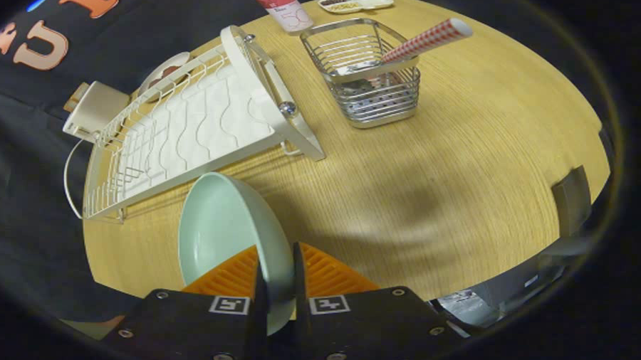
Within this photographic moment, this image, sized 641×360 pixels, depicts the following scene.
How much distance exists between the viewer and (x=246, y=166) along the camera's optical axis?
254mm

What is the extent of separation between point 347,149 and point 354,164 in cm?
1.8

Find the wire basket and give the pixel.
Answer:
(370,79)

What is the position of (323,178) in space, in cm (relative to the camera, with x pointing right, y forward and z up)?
(0.3, 22.8, 0.1)

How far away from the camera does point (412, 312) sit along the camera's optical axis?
0.066m

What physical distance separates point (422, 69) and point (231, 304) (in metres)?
0.304

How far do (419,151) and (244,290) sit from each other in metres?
0.204

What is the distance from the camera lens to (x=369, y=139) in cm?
22.8

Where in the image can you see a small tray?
(356,2)

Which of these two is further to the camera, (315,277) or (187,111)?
(187,111)

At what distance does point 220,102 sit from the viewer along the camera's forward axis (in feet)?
0.992

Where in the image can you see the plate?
(228, 225)

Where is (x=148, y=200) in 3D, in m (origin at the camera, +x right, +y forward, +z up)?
(-0.283, 0.277, -0.040)

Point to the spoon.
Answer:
(417,47)

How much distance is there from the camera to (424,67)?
23.2 centimetres

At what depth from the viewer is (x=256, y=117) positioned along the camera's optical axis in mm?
281

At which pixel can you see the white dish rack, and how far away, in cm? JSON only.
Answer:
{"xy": [196, 125], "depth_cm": 30.0}

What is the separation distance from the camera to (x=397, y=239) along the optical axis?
0.631 feet

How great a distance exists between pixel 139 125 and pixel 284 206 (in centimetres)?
41.2

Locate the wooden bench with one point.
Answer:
(452,186)

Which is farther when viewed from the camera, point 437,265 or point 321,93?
point 321,93

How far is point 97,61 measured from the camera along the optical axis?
307 mm

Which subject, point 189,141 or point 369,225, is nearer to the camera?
point 369,225
